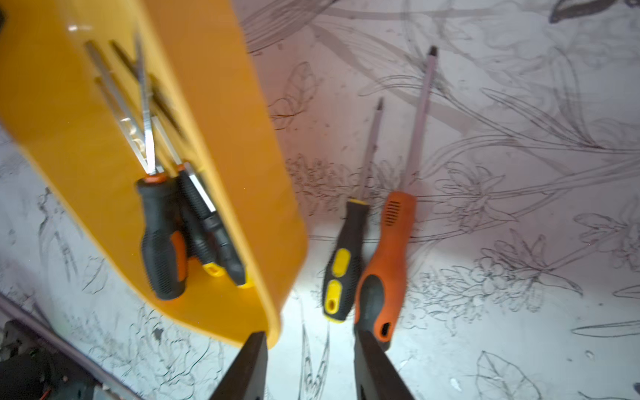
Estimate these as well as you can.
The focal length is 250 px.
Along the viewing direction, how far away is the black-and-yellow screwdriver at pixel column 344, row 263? I'd estimate 17.7 cm.
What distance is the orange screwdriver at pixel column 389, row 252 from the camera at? I'd estimate 16.7 cm.
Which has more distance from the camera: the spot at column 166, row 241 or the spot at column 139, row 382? The spot at column 139, row 382, by depth.
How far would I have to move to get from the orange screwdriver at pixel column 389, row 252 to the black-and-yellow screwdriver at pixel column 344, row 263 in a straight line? About 3.1 cm apart.
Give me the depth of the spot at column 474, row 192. Close to 17.3 cm.
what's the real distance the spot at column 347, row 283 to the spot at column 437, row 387 They're about 9.2 cm apart.
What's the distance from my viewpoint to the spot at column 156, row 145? Looks like 18.6 cm.
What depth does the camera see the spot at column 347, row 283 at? Somewhere near 17.4 cm.
